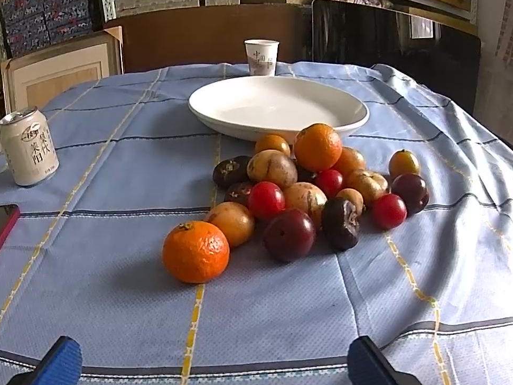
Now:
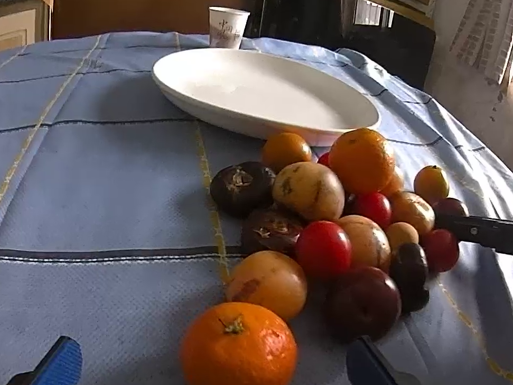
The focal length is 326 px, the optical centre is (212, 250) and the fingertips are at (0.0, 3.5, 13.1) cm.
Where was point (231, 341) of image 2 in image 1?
[183, 233]
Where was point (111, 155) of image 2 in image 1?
[156, 158]
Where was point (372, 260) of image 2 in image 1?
[303, 207]
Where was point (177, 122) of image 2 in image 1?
[206, 136]
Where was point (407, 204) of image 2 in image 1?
[356, 177]
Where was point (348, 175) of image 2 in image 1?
[302, 158]
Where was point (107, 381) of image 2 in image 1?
[126, 269]
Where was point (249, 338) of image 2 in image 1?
[193, 233]
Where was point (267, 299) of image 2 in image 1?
[219, 224]
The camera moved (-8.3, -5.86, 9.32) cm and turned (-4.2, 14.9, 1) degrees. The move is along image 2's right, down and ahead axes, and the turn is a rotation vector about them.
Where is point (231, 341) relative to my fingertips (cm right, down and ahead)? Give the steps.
In image 1: (183, 233)
Lens distortion: small
Corrected for the turn = (183, 233) rotated by (4.2, -14.9, -1) degrees = (92, 208)
Shift in x = 92 - 231 = -139 px
Pixels from centre = 92 - 212 = -120 px
Depth = (focal length * move right - pixels from centre * move ahead) / shift = (326 * (-8.3) - (-120) * 9.32) / (-139) = (-2705.8 - (-1118.4)) / (-139) = -1587.4 / (-139) = 11.4 cm
Right of the camera = (x - centre x) * depth / focal length = (231 - 212) * 11.4 / 326 = 0.7 cm
Down from the camera = (y - centre y) * depth / focal length = (341 - 250) * 11.4 / 326 = 3.2 cm
From the fingertips = (right, down, depth) - fingertips = (0.7, 3.2, 11.4) - (0.0, 3.5, 13.1) = (0.7, -0.3, -1.7) cm
Between the fingers? yes
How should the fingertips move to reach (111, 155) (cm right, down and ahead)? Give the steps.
In image 1: (156, 158)
Lens distortion: small
Corrected for the turn = (156, 158) rotated by (4.2, -14.9, -1) degrees = (58, 124)
Shift in x = 58 - 111 = -53 px
Pixels from centre = 58 - 212 = -154 px
Depth = (focal length * move right - pixels from centre * move ahead) / shift = (326 * (-8.3) - (-154) * 9.32) / (-53) = (-2705.8 - (-1435.28)) / (-53) = -1270.52 / (-53) = 24.0 cm
Right of the camera: about -8.0 cm
Down from the camera: about -7.5 cm
From the fingertips = (right, down, depth) - fingertips = (-8.0, -7.5, 24.0) - (0.0, 3.5, 13.1) = (-8.0, -11.0, 10.9) cm
Between the fingers? no
